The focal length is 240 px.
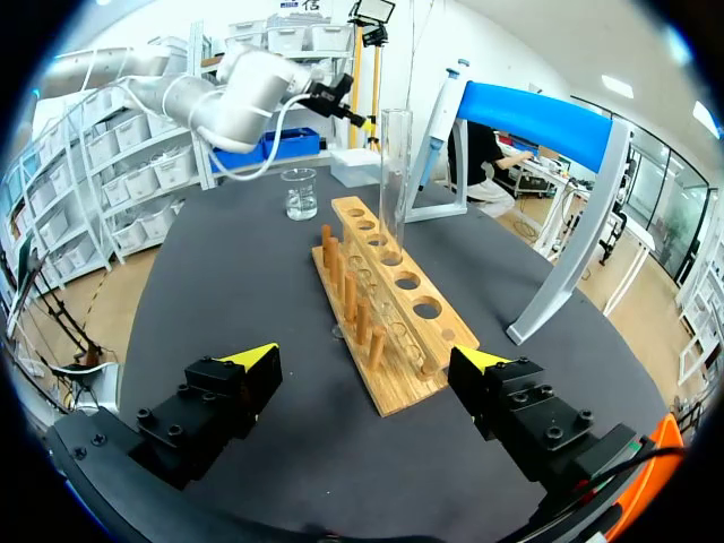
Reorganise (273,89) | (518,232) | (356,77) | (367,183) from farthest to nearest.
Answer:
(518,232) → (356,77) → (367,183) → (273,89)

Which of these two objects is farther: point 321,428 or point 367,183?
point 367,183

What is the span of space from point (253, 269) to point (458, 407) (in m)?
0.309

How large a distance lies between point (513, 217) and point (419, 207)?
2326 mm

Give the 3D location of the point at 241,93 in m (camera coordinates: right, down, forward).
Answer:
(-0.195, -0.266, 0.263)

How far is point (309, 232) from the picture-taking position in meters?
0.395

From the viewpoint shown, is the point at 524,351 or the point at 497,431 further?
the point at 524,351

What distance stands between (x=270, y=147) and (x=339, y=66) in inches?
35.62

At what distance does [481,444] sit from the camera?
0.148 metres

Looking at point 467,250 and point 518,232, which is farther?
point 518,232

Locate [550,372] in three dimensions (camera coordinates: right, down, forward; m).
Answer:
(0.213, 0.126, 0.194)

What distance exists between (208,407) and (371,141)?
209.9 cm

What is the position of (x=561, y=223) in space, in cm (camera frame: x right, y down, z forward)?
(140.7, -29.2, 127.7)

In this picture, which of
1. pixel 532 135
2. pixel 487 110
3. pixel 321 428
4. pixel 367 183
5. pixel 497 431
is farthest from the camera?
pixel 367 183

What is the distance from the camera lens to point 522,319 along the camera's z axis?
227 mm

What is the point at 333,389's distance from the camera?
196mm

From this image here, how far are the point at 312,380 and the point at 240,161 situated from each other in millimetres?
1714

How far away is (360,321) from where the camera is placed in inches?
7.87

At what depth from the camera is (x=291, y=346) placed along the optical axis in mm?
229

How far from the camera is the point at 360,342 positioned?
217 millimetres

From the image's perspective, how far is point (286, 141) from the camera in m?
1.484

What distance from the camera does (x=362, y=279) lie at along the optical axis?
0.881ft

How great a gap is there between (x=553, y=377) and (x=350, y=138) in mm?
1834
